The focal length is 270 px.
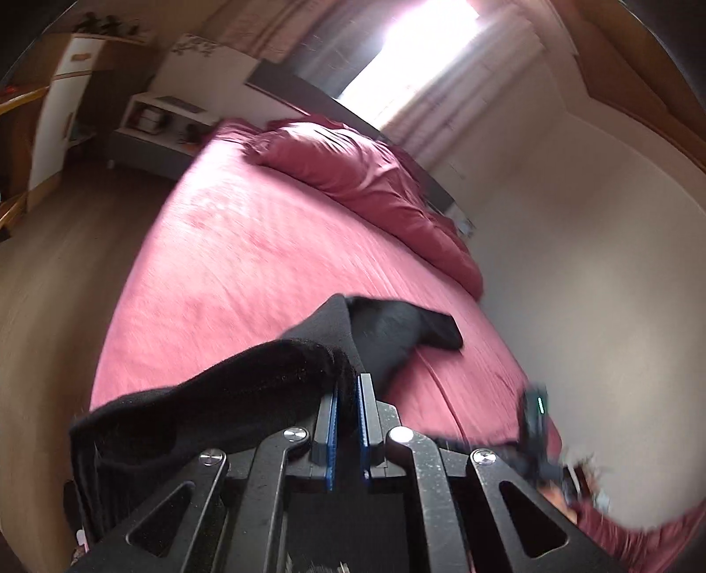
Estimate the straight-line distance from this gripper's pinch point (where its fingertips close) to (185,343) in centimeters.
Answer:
21.3

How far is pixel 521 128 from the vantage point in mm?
1710

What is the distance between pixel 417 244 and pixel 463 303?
14.66 inches

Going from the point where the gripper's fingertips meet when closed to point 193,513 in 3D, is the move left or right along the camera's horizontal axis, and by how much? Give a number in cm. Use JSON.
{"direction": "left", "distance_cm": 3.6}

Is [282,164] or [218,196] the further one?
[282,164]

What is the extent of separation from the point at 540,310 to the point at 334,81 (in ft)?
7.247

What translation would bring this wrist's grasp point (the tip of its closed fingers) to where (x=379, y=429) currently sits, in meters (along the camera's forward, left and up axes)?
(-0.047, -0.011, -0.006)

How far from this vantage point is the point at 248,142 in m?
0.913

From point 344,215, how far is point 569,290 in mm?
1856

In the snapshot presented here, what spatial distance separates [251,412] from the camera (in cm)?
14.2

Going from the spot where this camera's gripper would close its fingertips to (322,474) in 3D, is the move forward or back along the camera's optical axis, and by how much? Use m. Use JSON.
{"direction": "back", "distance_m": 0.065}

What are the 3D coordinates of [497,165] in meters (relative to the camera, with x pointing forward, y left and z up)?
(2.034, -1.421, 1.342)

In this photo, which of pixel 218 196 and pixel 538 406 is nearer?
pixel 538 406

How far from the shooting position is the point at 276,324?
0.361 meters

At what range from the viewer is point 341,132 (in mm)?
1053

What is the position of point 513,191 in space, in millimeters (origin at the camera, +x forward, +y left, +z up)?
(2121, -1627, 1131)

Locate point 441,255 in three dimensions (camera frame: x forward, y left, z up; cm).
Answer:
(136.5, -49.8, 27.3)

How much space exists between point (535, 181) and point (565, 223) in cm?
55.9

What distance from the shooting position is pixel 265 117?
1232mm

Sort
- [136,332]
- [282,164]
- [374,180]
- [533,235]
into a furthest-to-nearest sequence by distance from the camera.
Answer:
[533,235], [374,180], [282,164], [136,332]

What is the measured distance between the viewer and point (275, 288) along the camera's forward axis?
41.4 cm

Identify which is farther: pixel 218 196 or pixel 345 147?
pixel 345 147

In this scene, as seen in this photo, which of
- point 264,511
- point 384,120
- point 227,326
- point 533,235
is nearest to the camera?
point 264,511

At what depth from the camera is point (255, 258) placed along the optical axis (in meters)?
0.434

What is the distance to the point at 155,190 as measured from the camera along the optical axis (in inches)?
41.29

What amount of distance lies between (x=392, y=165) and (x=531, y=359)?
1704mm

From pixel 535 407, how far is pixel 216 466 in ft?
0.990
